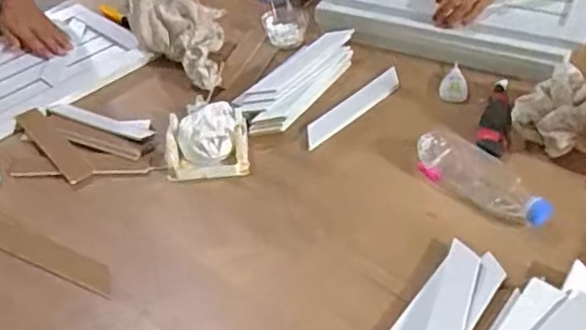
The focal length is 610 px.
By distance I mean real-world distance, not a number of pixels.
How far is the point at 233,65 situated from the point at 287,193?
12.55 inches

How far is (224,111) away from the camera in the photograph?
2.948ft

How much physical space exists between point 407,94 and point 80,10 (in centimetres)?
67.4

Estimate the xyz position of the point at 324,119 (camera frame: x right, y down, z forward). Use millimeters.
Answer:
(48, -71, 933)

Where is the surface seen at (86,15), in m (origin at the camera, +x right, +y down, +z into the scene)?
(-0.407, -0.296, 1.192)

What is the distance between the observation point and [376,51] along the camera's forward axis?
3.471 feet

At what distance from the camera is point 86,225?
31.24 inches

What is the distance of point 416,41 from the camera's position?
102.4 cm

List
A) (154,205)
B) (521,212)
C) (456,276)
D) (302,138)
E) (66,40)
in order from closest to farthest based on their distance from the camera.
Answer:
1. (456,276)
2. (521,212)
3. (154,205)
4. (302,138)
5. (66,40)

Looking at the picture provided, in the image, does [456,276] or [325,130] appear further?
[325,130]

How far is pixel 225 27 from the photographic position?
3.675ft

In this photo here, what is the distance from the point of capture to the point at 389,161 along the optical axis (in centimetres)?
87.2

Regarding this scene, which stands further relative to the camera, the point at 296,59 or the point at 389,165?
the point at 296,59

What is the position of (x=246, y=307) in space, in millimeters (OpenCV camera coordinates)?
(-52, 158, 688)

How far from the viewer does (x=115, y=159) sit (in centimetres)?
87.7

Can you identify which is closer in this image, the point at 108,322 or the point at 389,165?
the point at 108,322

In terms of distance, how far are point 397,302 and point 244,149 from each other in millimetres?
311

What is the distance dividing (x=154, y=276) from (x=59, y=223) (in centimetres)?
16.3

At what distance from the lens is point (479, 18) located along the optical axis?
992 mm

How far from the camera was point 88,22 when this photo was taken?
1176 millimetres

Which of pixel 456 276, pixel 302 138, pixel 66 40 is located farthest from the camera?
pixel 66 40

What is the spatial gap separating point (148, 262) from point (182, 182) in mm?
140

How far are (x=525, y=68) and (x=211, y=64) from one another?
1.710 feet
